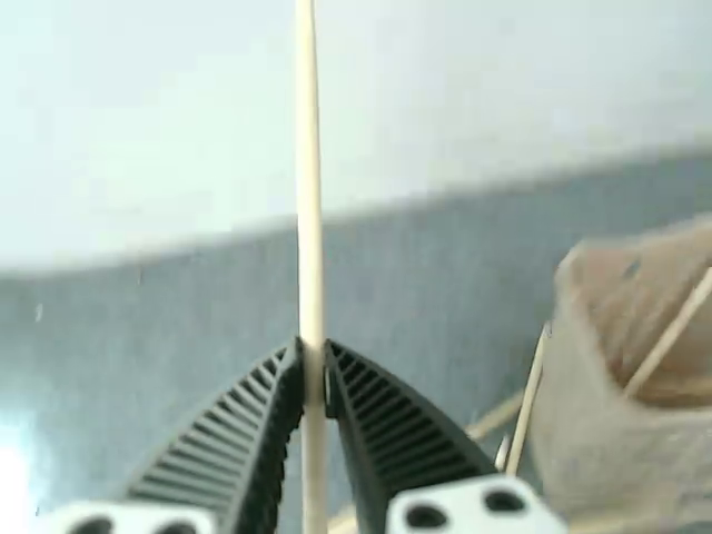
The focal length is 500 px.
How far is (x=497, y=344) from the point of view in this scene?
0.408m

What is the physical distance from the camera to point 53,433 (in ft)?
1.294

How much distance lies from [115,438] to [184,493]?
0.357 meters

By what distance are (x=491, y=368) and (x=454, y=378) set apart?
0.030 metres

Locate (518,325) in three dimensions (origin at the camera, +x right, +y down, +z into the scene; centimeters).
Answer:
(14.1, 4.9, 41.5)

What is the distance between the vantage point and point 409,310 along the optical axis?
0.427m

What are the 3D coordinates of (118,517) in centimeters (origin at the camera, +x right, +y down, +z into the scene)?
(-3.2, 3.6, 7.2)

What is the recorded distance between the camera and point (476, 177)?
484mm

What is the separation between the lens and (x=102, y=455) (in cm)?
38.2

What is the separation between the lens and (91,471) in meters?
0.377

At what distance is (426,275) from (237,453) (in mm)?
365

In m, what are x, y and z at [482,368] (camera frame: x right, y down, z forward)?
(0.107, 0.082, 0.400)

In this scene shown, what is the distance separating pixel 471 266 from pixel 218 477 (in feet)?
1.255

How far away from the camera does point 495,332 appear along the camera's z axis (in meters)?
0.412

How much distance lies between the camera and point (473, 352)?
1.330 feet

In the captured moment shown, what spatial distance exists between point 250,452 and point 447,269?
37.1cm

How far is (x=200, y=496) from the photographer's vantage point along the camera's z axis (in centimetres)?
8.0
